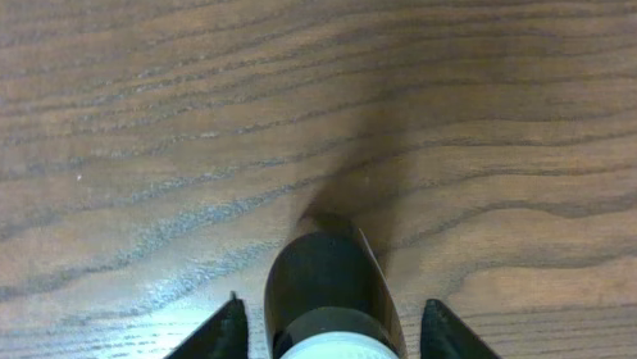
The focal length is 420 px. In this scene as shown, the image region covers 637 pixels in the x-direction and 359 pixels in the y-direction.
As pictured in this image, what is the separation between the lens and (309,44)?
0.170 meters

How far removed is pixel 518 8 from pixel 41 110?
0.659 ft

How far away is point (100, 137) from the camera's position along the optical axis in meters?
0.174

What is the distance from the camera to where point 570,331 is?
0.567ft

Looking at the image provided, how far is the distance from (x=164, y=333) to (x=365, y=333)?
0.129m

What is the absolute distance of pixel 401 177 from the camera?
0.564ft

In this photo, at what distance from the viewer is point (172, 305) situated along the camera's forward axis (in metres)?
0.176

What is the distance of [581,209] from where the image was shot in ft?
0.560

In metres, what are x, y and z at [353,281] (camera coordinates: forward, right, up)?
(0.099, 0.008, -0.024)

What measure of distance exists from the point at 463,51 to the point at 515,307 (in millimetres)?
110

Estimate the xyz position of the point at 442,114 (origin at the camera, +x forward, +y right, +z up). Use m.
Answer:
(0.170, 0.052, 0.027)

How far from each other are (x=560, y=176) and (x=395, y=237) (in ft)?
0.244

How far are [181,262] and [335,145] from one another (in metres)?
0.080

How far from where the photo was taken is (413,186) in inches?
6.77

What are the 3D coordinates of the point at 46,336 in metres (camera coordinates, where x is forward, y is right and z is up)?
(0.178, -0.115, -0.066)

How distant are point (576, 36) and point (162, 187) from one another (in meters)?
0.183

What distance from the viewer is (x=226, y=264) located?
175 mm

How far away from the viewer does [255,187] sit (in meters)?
0.173
